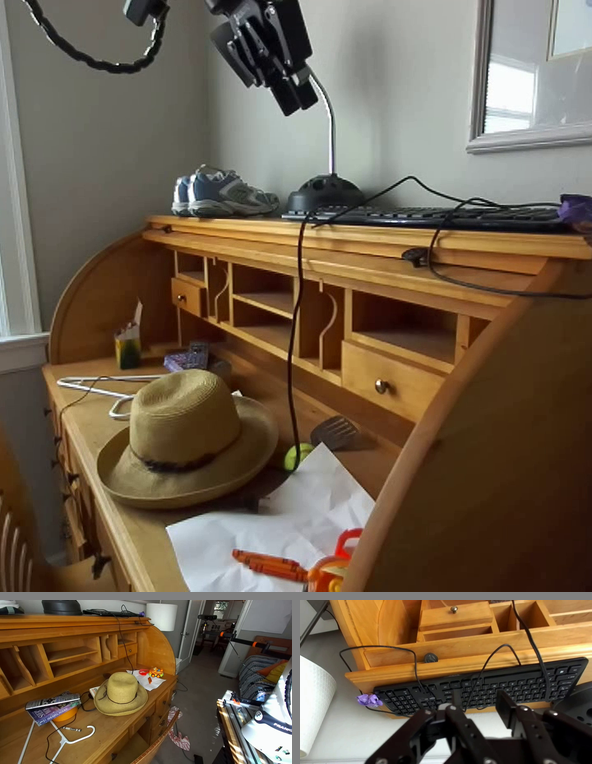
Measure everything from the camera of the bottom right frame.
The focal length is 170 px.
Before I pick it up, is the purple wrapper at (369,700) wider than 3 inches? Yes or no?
no
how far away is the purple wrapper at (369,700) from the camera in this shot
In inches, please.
15.4 inches
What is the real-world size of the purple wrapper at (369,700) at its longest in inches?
2.4 inches
